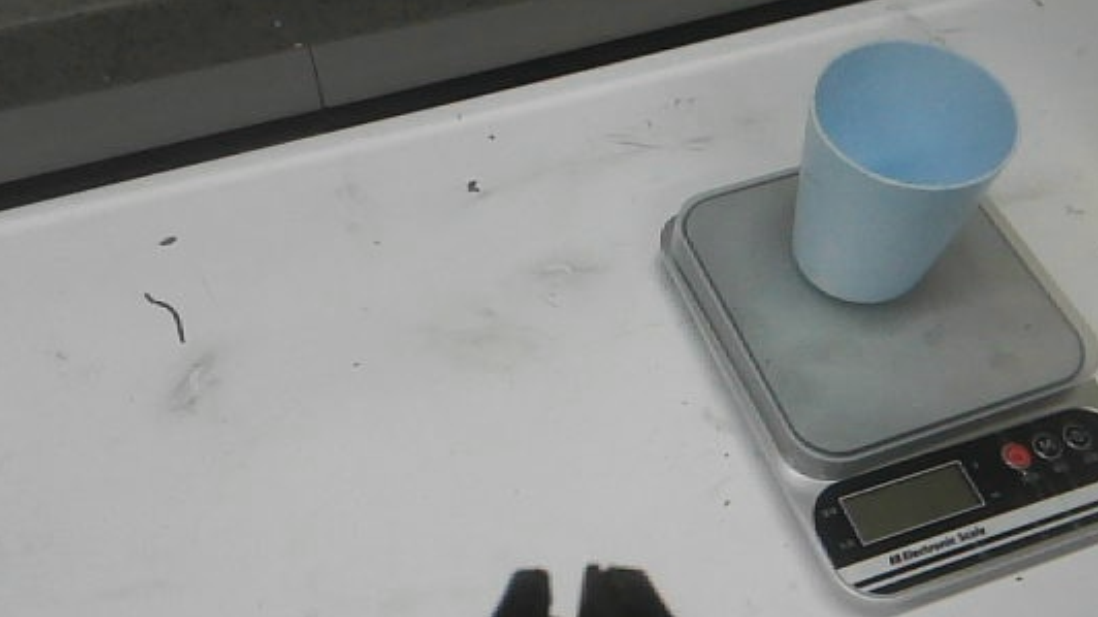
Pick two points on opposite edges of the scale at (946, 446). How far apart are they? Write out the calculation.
True size ≈ 14.7 cm
Opposite edges: (757, 440), (1053, 288)
Size in the image = √((1053 - 757)² + (440 - 288)²) = 333 px
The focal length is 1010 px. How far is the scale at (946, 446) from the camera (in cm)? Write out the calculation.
Depth = focal length · true size / size in the image = 1010 · 14.7 / 333 = 44.6 cm
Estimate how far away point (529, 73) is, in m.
0.549
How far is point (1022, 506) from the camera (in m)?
0.400
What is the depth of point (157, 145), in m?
0.505
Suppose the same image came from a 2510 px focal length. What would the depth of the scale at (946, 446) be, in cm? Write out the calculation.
Depth = focal length · true size / size in the image = 2510 · 14.7 / 333 = 110.8 cm
